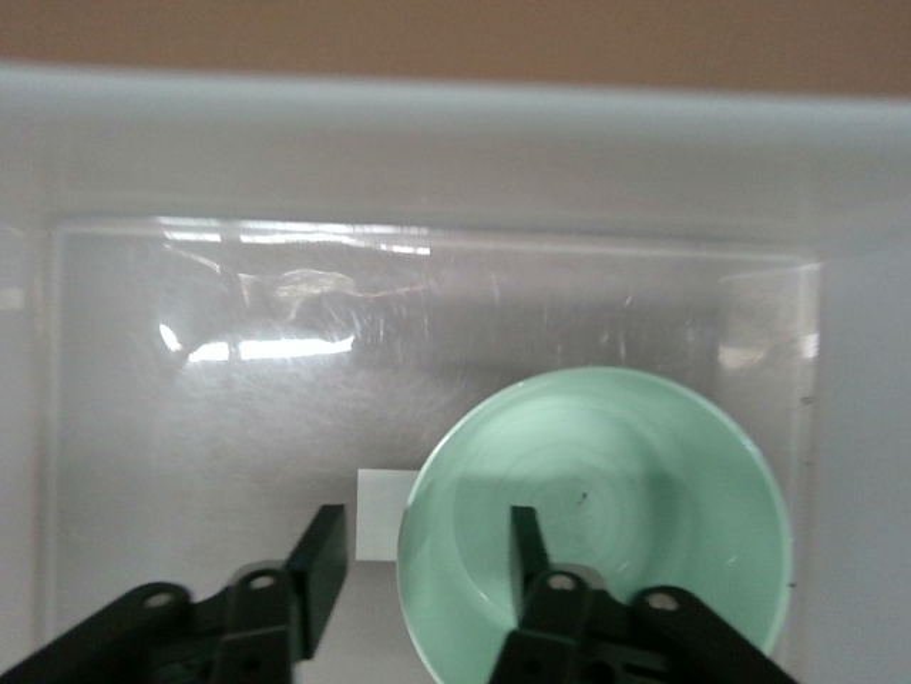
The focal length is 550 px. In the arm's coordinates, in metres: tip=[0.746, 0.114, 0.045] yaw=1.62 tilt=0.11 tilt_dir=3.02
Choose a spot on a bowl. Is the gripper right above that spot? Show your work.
Bowl: at (627, 513)
Where the gripper would land: (429, 524)
Offset right in the picture ≈ 0.075 m
Offset up in the picture ≈ -0.002 m
Picture right, in the arm's axes = (cos(yaw), sin(yaw)) = (cos(1.62), sin(1.62)) = (-0.049, 0.999)
Picture up, in the arm's axes = (-sin(yaw), cos(yaw)) = (-0.999, -0.049)
Move = offset right × picture right + offset up × picture up = 0.075 × (-0.049, 0.999) + (-0.002) × (-0.999, -0.049) = (-0.002, 0.075) m
New position = tip + move = (0.746, 0.114) + (-0.002, 0.075) = (0.744, 0.189) m
Length of the move = √((-0.002)² + 0.075²) = 0.075 m
Lined up (within 0.02 m)? 0.075 ≥ 0.02, so no
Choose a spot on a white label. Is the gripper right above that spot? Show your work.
White label: at (373, 502)
Where the gripper would land: (429, 524)
Offset right in the picture ≈ -0.022 m
Offset up in the picture ≈ 0.004 m
Picture right, in the arm's axes = (cos(yaw), sin(yaw)) = (cos(1.62), sin(1.62)) = (-0.049, 0.999)
Picture up, in the arm's axes = (-sin(yaw), cos(yaw)) = (-0.999, -0.049)
Move = offset right × picture right + offset up × picture up = -0.022 × (-0.049, 0.999) + 0.004 × (-0.999, -0.049) = (-0.003, -0.022) m
New position = tip + move = (0.746, 0.114) + (-0.003, -0.022) = (0.743, 0.092) m
Length of the move = √((-0.003)² + (-0.022)²) = 0.022 m
Lined up (within 0.02 m)? 0.022 ≥ 0.02, so no
